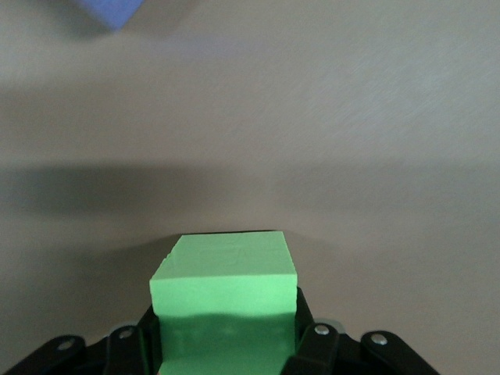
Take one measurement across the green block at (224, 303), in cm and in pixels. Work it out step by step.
Actual span: about 6.0 cm
Edge pixels: (152, 303), (295, 303)
Apparent span = 295 - 152 = 143 px
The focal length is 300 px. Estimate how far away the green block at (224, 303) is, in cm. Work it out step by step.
Depth = focal length * actual span / apparent span = 300 * 6.0 / 143 = 12.6 cm
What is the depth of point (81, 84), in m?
0.173
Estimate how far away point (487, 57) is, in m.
0.172
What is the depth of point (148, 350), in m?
0.116
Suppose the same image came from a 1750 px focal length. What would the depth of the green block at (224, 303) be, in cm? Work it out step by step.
Depth = focal length * actual span / apparent span = 1750 * 6.0 / 143 = 73.4 cm
